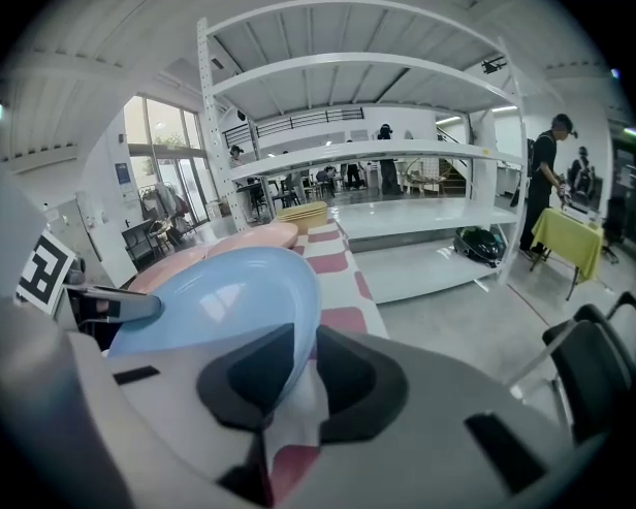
<question>What is the true 3D distance from the point at 375,332 to the point at 396,331? Write numbers in words.</question>
<answer>eight hundred eighty-five millimetres</answer>
<question>What is the true 3D distance from the point at 353,110 to the point at 244,284? Write numbers in words.</question>
<answer>seven thousand two hundred fifty-seven millimetres</answer>
<question>What is the true 3D distance from the point at 220,259 to the point at 418,195? Write numbers in words.</question>
<answer>three thousand eight hundred eighty-eight millimetres</answer>
<question>Guess how far the point at 418,195 is from the lens. Write numbers in words.</question>
<answer>three thousand eight millimetres</answer>
